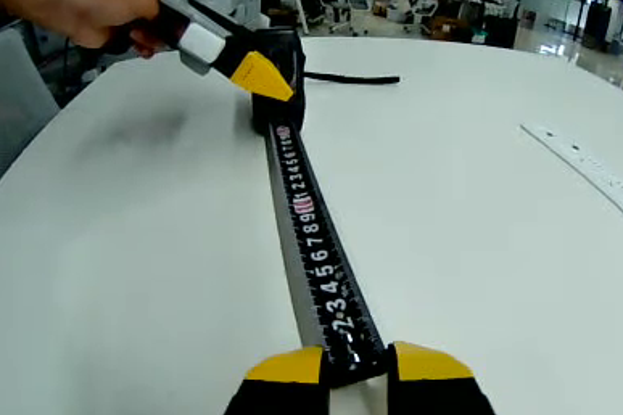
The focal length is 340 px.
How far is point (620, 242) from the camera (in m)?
0.205
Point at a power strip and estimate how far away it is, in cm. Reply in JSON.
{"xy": [591, 169], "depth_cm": 29.2}
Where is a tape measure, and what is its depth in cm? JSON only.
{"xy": [334, 319], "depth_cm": 12.9}
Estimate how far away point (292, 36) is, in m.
0.264
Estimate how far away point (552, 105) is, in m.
0.441
